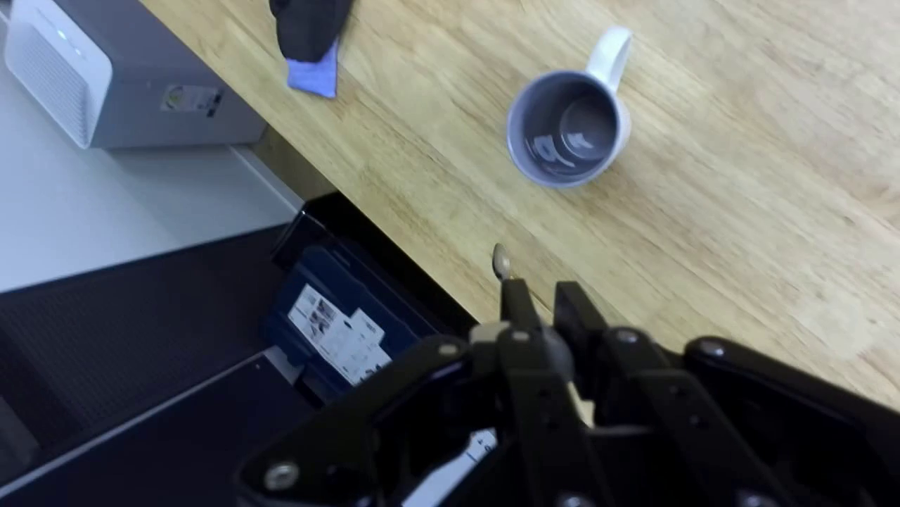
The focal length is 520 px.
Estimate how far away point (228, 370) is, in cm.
95.8
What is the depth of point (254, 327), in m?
1.06
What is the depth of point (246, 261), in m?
1.20
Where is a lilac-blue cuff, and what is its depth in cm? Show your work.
Location: (314, 72)
Edges: (288, 67), (336, 69)
Size in pixels = √((336 - 288)² + (69 - 67)²) = 48 px
Actual size ≈ 5.5 cm
Distance = focal length · actual size / size in pixels = 520 · 5.5 / 48 = 59.6 cm
